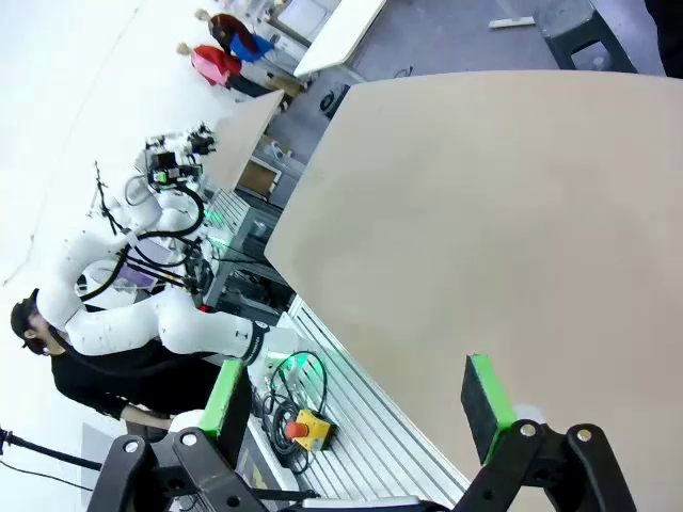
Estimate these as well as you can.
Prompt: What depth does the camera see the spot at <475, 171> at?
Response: Relative to the camera, the spot at <475, 171> sits at a depth of 59.8 cm.

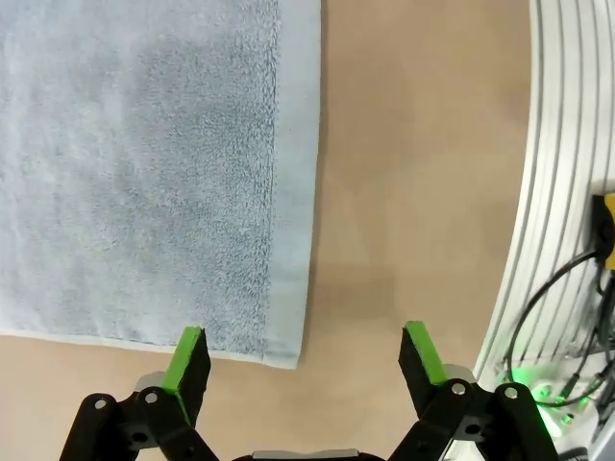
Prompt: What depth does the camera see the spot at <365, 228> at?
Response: Relative to the camera, the spot at <365, 228> sits at a depth of 15.9 cm.

